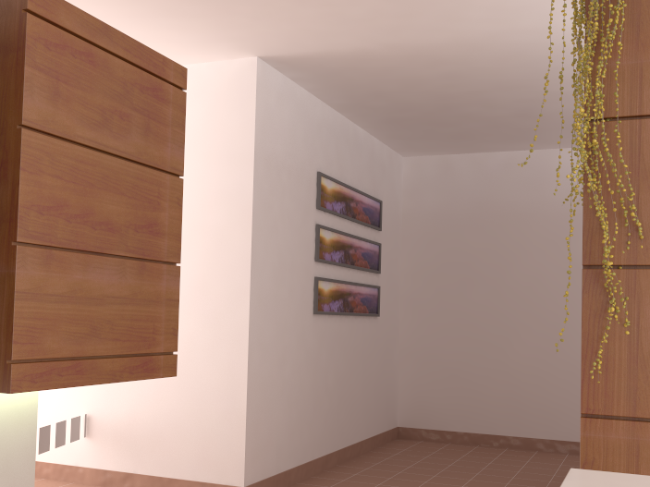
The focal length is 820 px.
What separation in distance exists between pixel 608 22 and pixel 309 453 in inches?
147

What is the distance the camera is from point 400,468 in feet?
18.7

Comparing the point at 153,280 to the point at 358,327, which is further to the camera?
the point at 358,327

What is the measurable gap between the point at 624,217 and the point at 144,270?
1.60m

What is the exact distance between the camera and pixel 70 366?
2.52 m

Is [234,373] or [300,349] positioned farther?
[300,349]

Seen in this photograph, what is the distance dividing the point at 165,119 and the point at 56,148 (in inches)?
25.4

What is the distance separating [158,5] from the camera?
12.8 feet

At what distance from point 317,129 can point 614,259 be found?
3455 mm

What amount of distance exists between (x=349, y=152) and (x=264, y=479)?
8.30 ft

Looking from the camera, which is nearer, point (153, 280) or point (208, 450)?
point (153, 280)

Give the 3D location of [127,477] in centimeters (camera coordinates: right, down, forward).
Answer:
(-116, 137, 469)

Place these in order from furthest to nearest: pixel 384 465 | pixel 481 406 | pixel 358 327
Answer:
1. pixel 481 406
2. pixel 358 327
3. pixel 384 465

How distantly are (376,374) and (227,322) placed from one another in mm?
2398

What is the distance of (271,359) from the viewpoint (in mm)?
4777

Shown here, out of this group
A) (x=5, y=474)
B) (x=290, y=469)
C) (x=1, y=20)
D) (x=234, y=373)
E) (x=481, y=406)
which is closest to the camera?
(x=1, y=20)

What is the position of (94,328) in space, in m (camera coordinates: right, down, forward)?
(-0.75, 0.28, 2.64)

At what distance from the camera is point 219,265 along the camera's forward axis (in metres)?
4.61

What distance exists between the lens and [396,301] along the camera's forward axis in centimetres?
719

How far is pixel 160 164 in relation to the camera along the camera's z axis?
3.02 meters

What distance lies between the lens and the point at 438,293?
7196 mm

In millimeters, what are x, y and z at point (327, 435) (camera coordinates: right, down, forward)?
(19, 1328, 5622)

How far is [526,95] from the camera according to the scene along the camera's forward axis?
5.37 meters
